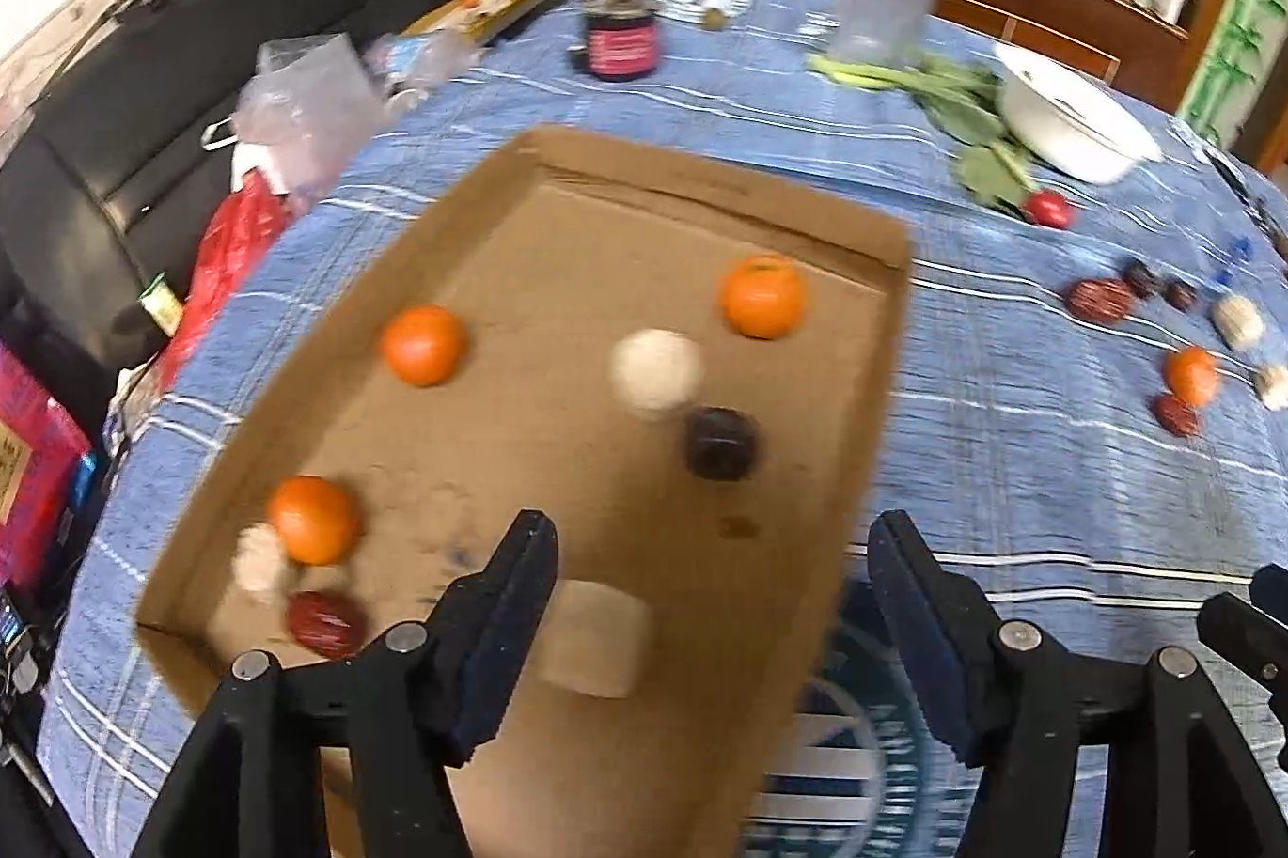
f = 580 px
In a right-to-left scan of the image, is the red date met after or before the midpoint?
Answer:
after
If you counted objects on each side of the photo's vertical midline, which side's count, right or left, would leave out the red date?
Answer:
right
